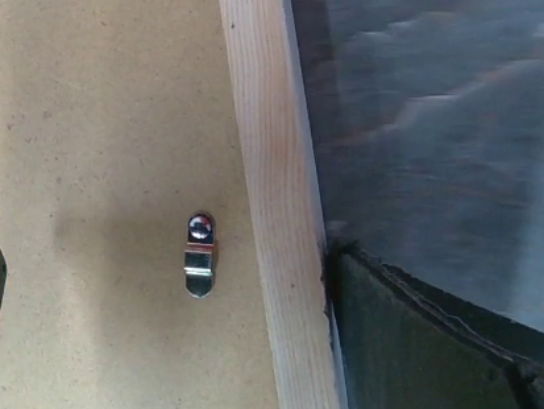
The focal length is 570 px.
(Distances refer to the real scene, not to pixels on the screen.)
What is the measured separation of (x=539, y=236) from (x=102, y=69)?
0.410 feet

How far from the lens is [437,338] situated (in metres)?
0.09

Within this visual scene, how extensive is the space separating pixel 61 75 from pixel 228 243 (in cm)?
7.2

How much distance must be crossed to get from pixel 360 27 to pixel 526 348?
0.320 ft

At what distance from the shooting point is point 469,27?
0.15m

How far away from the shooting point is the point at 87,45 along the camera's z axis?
0.16m

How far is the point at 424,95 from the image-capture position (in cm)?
15.6

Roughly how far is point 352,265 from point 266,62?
0.180 feet

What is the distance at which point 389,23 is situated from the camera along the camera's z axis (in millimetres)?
155

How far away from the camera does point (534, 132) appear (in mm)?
153

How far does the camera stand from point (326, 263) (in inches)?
5.99

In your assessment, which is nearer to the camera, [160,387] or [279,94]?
[279,94]

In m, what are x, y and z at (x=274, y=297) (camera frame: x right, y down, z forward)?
(0.000, 0.024, 0.151)

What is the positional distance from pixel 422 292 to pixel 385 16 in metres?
0.08

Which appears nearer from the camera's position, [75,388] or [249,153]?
[249,153]

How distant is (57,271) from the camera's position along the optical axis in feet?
0.56

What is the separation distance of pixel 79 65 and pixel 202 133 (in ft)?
0.14

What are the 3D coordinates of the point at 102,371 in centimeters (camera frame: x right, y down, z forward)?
(-5.2, 5.1, 17.0)

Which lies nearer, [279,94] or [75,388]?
[279,94]

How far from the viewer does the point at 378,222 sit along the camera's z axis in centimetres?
16.1

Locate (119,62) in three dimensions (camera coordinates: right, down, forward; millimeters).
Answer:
(-45, -41, 161)
